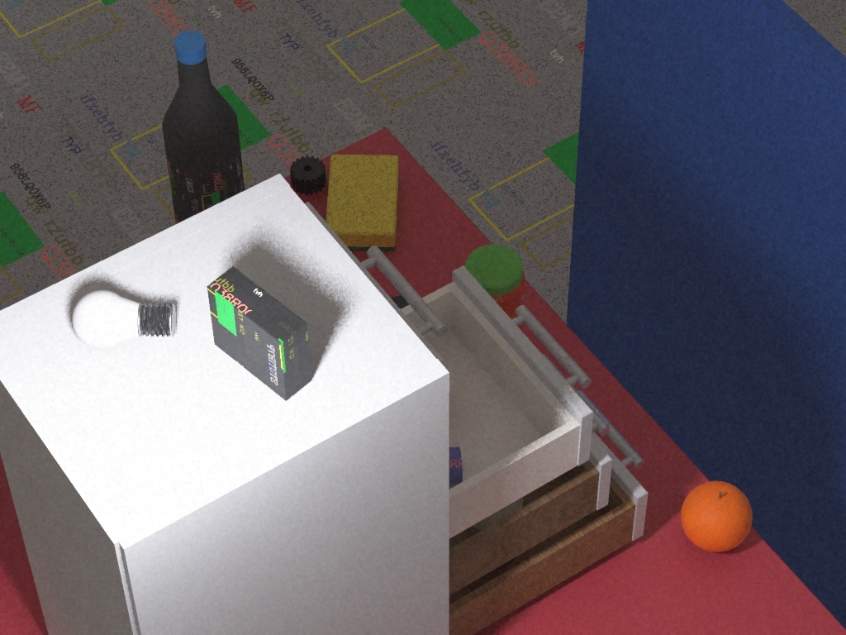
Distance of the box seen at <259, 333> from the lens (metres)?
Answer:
The distance between the lens and the box seen at <259, 333> is 1.69m.
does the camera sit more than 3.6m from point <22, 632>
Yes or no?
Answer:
No.
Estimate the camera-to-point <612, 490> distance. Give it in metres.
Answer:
The camera sees point <612, 490> at a depth of 2.16m.
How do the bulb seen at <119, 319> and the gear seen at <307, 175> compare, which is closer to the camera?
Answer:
From the camera's viewpoint, the closer of the bulb seen at <119, 319> and the gear seen at <307, 175> is the bulb.
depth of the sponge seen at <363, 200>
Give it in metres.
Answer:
Seen from the camera, the sponge seen at <363, 200> lies at a depth of 2.45m.
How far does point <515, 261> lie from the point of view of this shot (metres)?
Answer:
Seen from the camera, point <515, 261> lies at a depth of 2.26m.
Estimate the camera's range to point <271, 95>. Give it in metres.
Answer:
The distance from the camera to point <271, 95> is 3.45m.
